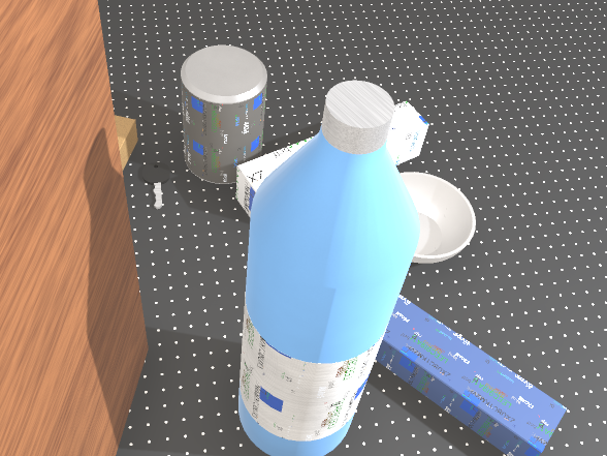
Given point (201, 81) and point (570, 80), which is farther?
point (570, 80)

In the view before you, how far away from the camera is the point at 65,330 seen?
35.5 cm

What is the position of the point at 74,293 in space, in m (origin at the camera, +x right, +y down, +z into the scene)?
(-0.113, 0.032, 0.360)

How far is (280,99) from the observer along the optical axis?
0.764 m

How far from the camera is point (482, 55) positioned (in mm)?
844

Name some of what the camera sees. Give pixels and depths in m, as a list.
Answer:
- can [222,111]: 0.606 m
- key [156,178]: 0.677 m
- box [469,383]: 0.545 m
- bottle [323,277]: 0.345 m

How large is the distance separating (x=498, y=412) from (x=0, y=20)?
43.4 centimetres

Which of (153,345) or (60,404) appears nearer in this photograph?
(60,404)

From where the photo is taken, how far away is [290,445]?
50.6 centimetres

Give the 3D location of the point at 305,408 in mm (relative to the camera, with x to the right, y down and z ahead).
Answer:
(1, 114, 457)

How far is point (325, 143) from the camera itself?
320 millimetres

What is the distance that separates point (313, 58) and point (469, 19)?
8.51 inches

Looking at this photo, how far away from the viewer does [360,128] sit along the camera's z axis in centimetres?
30.3

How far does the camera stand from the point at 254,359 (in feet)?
1.457

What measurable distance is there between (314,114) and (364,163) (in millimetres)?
445

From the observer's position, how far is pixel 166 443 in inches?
20.84

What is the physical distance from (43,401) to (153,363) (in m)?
0.227

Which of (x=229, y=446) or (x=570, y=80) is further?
(x=570, y=80)
